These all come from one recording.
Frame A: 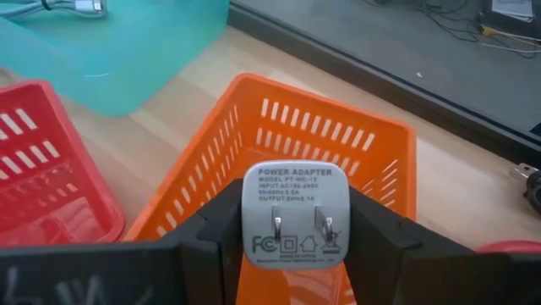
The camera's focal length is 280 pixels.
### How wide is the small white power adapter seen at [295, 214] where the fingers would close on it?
3.3 centimetres

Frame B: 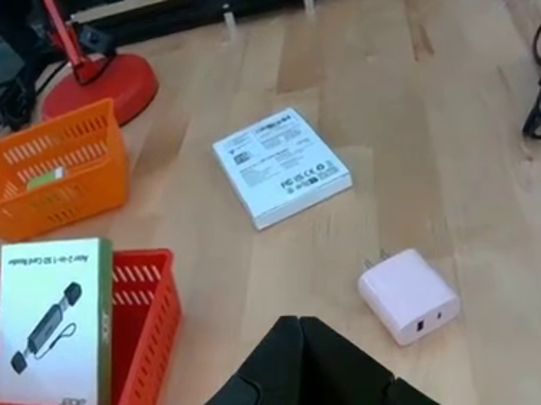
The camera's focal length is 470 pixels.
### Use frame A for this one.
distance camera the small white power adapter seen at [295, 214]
8.1 centimetres

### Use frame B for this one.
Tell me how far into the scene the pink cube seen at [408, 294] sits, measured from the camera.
27.5 centimetres

